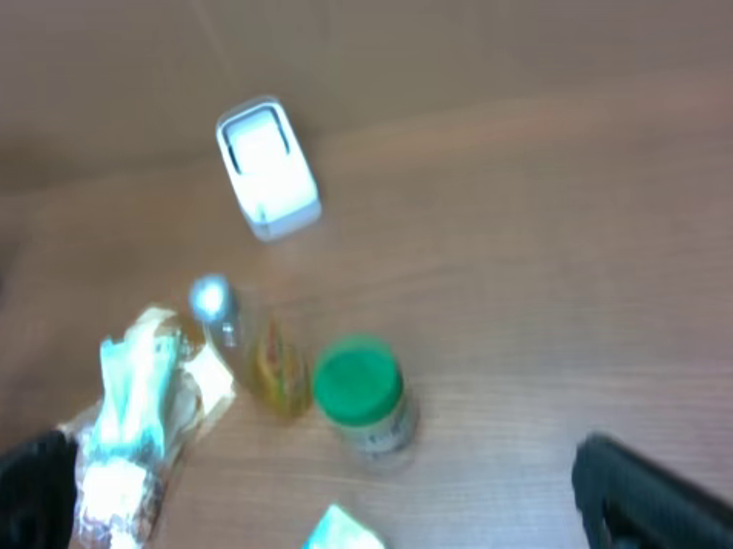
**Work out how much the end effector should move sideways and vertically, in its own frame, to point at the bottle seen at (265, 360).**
Go 55 millimetres left and 144 millimetres down.

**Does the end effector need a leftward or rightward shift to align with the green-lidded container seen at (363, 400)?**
Right, that's it.

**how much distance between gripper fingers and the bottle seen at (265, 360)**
About 287 millimetres.

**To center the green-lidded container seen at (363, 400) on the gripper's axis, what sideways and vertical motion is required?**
Move 18 millimetres right and 155 millimetres down.

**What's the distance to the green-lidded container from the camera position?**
About 351 millimetres.

